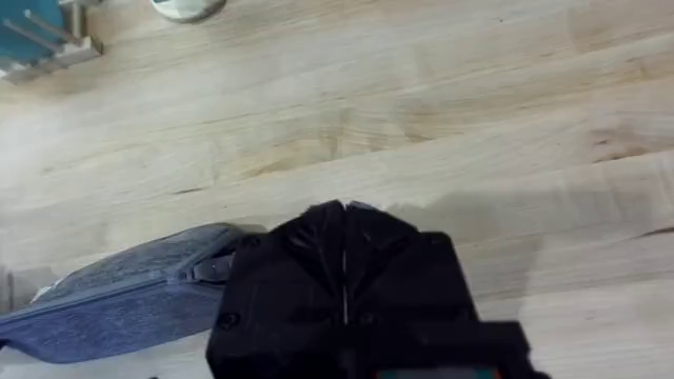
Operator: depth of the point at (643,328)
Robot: Roughly 10.8 in from the viewpoint.
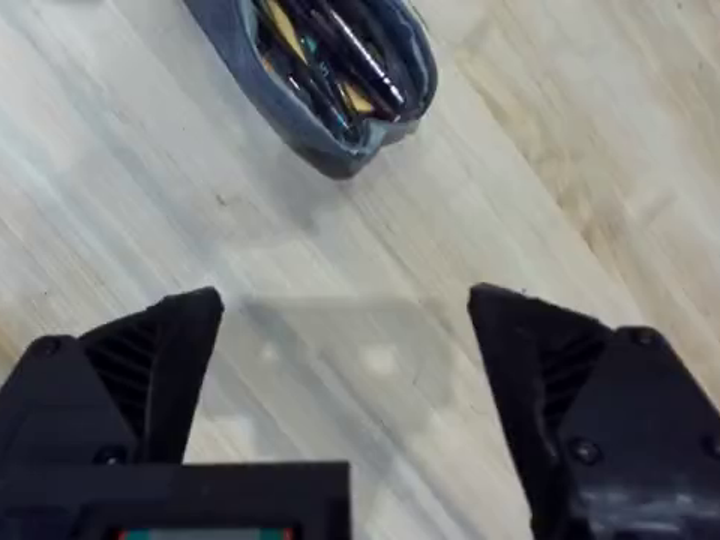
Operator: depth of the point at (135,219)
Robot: Roughly 15.3 in from the viewpoint.
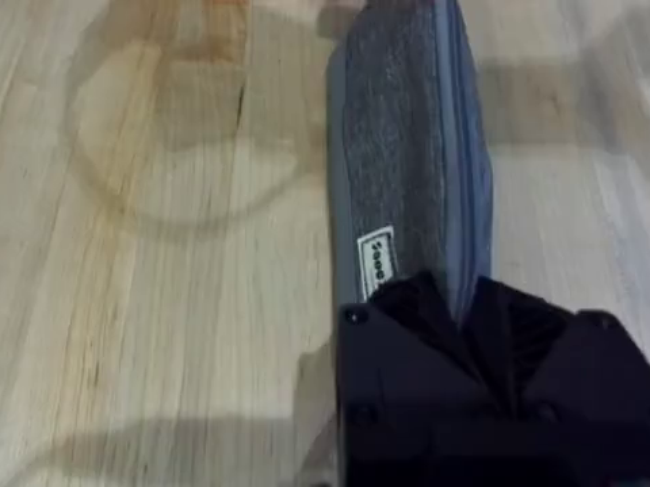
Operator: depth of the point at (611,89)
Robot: Roughly 13.5 in from the viewpoint.
